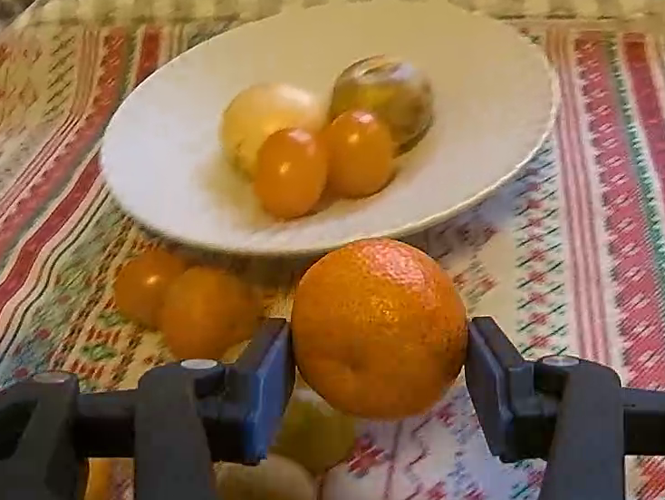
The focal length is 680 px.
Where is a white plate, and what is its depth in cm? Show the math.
Location: (164, 168)
Edges: (103, 175), (553, 77)
Size in the image = √((553 − 103)² + (175 − 77)²) = 461 px
Actual size ≈ 20.5 cm
Distance = focal length × actual size ÷ size in the image = 680 × 20.5 ÷ 461 = 30.2 cm
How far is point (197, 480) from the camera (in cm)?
6.6
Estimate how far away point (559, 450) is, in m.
0.07
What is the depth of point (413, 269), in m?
0.14
